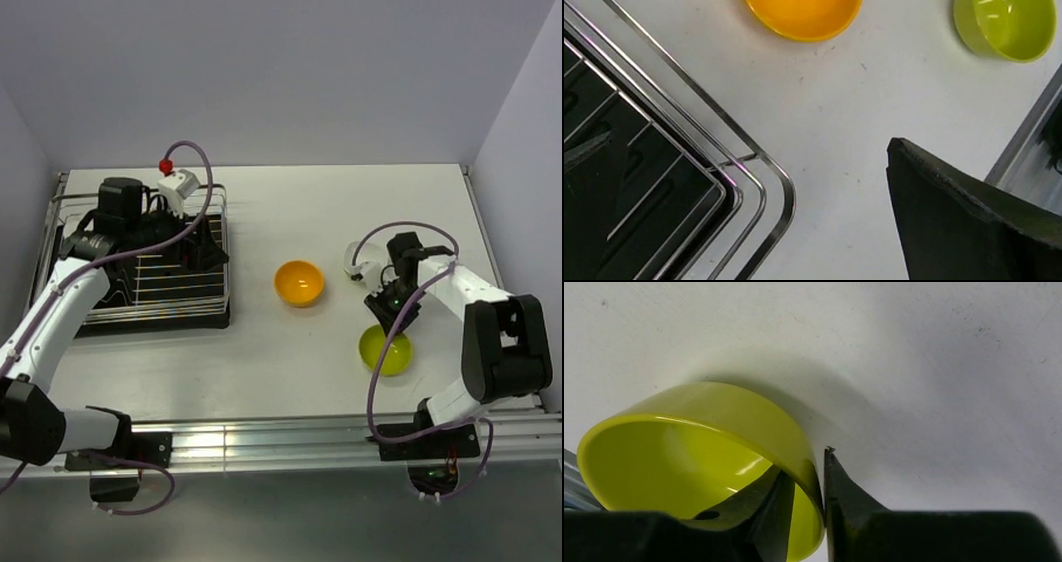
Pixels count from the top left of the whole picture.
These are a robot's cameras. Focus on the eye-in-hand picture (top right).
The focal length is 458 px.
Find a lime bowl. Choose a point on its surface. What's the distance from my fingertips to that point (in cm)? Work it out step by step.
Where the fingertips would meet: at (755, 145), depth: about 14.9 cm
Lime bowl: at (1005, 15), depth: about 50.2 cm
Ahead = object depth - fingertip depth = 50.2 - 14.9 = 35.3 cm
Right of the fingertips: about 26.3 cm
Down from the fingertips: about -10.2 cm
Total distance = sqrt(ahead^2 + right^2 + down^2) = sqrt(35.3^2 + 26.3^2 + (-10.2)^2) = 45.2 cm
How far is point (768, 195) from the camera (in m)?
0.39
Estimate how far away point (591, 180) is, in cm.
12.1
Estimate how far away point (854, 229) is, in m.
0.41
